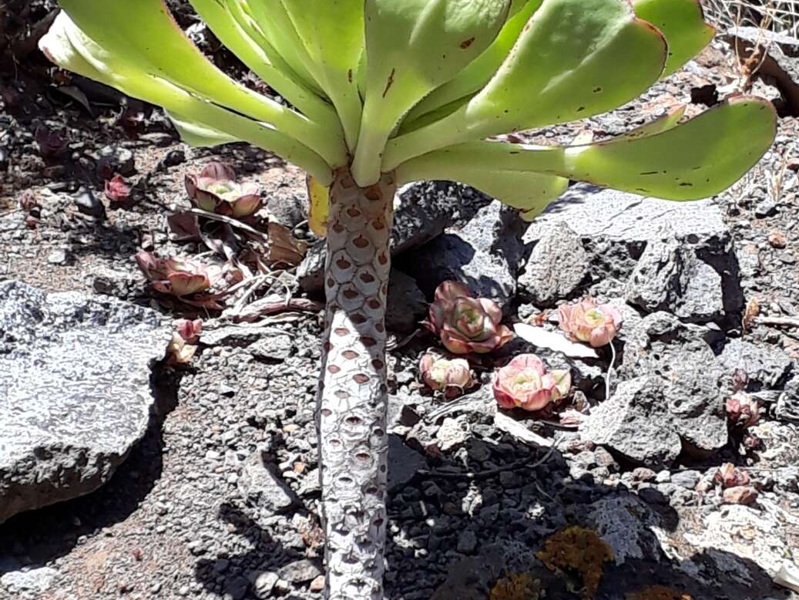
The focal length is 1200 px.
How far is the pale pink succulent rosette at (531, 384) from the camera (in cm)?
59.9
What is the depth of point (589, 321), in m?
0.634
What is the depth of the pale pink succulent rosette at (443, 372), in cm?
61.4
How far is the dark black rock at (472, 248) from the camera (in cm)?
68.2
